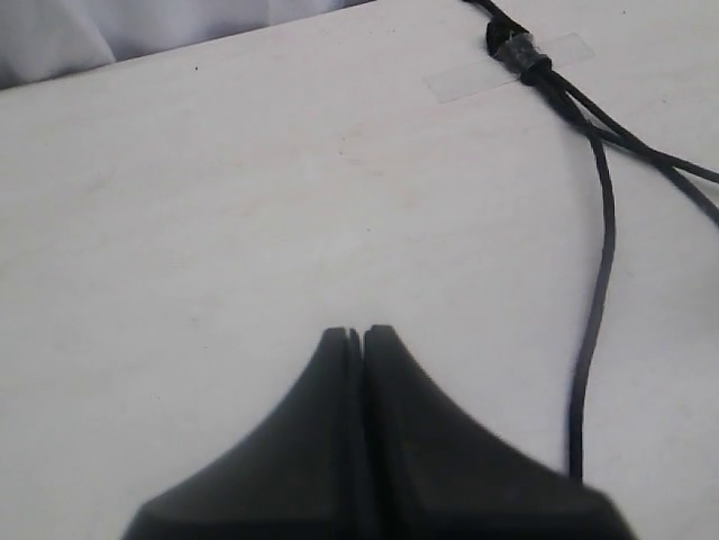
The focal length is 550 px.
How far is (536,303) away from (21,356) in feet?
1.02

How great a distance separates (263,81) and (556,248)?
0.857ft

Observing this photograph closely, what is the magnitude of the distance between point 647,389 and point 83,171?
397 millimetres

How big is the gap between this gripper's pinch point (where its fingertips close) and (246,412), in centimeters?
21.3

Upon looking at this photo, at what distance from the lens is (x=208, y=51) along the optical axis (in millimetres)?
468

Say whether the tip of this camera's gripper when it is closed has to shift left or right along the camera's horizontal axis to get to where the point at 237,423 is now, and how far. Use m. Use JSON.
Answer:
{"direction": "left", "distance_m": 0.069}

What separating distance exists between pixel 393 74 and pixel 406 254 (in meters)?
0.17

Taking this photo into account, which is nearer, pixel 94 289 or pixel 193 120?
pixel 94 289

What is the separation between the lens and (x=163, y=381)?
0.32m

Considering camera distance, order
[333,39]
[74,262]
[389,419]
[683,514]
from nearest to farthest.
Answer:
[389,419] → [683,514] → [74,262] → [333,39]

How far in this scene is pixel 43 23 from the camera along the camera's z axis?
407 mm

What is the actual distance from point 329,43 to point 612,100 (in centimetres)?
23.4

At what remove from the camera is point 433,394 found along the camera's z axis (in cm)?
8.7

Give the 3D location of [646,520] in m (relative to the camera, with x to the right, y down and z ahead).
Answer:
(0.148, 0.140, 0.285)

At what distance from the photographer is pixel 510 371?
1.067 feet

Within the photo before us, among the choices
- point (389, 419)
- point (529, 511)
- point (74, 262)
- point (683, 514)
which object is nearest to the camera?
point (529, 511)

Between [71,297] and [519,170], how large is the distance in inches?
12.36

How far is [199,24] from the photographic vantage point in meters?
0.47

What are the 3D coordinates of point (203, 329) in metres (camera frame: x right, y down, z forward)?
(-0.094, 0.051, 0.339)

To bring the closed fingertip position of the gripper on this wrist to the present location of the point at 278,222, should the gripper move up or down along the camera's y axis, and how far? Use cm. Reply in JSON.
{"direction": "up", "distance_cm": 4.8}

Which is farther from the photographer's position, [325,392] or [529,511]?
[325,392]

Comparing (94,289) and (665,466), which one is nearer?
(665,466)

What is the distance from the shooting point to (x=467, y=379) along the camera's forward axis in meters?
0.32

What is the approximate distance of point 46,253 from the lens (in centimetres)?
36.7

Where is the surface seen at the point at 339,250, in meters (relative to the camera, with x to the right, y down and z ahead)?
(-0.012, 0.003, 0.368)

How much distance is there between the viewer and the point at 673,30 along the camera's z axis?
47.9cm

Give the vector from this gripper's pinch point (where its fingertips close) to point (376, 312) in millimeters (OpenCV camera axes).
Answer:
(10, 10, 225)
